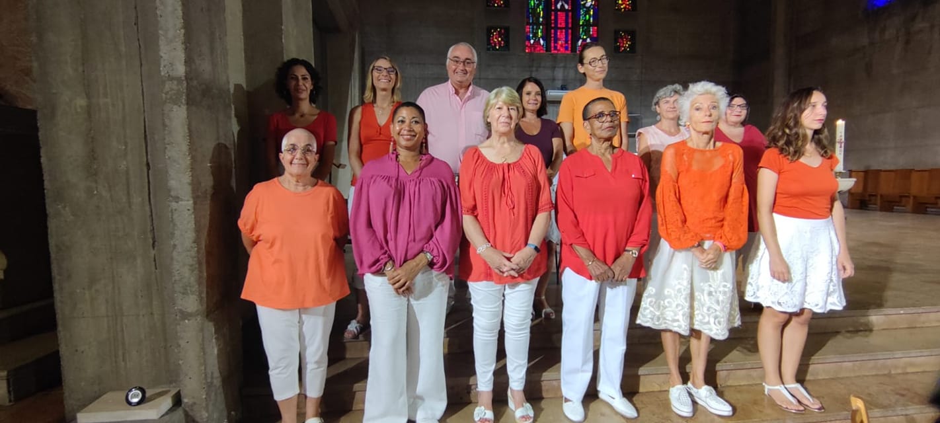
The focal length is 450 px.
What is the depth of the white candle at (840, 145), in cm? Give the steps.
Edge pixels: (840, 118), (840, 172)
True size ~ 37.1 cm
Apparent size = 172 - 118 = 54 px
Distance from the camera = focal length * true size / apparent size = 450 * 37.1 / 54 = 309.2 cm
